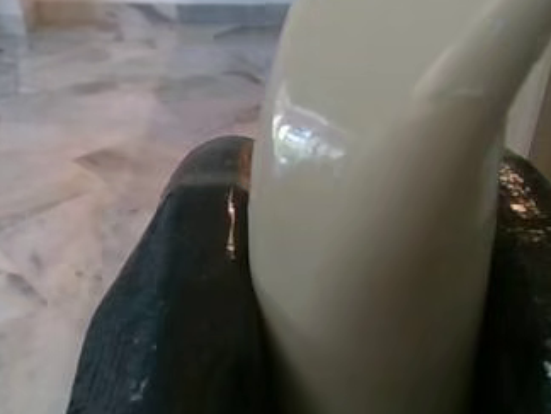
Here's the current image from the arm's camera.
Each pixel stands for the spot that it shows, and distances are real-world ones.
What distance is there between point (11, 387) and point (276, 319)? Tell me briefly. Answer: roughly 110.1 cm
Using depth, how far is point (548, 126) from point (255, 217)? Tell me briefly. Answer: Close to 65.5 cm.
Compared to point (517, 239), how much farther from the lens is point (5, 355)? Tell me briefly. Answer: The gap is 104.5 cm.
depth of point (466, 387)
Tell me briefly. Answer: I'd estimate 6.3 cm.
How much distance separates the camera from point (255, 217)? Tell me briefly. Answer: Roughly 6.2 cm.
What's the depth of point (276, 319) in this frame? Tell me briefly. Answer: It's roughly 6.1 cm from the lens.
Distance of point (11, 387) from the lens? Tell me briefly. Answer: Estimated at 105.1 cm.
